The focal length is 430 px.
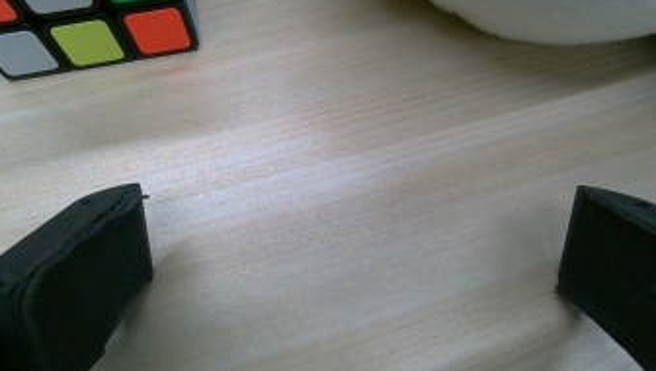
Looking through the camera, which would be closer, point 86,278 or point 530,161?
point 86,278

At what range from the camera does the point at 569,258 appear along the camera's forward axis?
8.5 cm

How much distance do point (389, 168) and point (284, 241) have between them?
0.03 m

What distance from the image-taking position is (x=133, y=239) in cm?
7.7

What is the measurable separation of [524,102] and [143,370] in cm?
11.9

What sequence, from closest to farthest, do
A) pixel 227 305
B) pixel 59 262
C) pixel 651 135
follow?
pixel 59 262, pixel 227 305, pixel 651 135

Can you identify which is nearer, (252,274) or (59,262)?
(59,262)

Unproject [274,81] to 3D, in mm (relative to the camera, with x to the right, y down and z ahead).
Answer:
(-16, -30, 123)

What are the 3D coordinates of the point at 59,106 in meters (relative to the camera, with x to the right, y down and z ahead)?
(-0.076, -0.022, 0.117)

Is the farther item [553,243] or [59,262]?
[553,243]

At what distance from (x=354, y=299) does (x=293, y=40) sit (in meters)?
0.08

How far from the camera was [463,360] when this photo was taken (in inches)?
3.62

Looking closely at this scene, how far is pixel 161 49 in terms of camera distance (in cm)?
12.1

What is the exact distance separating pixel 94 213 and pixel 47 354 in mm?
23

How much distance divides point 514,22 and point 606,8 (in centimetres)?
1.9

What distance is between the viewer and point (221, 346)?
9.2 centimetres

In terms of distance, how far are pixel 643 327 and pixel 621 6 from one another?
2.62 inches

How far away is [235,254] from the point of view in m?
0.10

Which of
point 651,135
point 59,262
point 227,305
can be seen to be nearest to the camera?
point 59,262

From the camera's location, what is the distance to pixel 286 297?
97 mm

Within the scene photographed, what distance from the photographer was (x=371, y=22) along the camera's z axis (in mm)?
134

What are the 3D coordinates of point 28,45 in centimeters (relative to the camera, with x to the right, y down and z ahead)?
(-8.1, -3.8, 11.1)

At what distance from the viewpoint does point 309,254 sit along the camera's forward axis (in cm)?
10.1
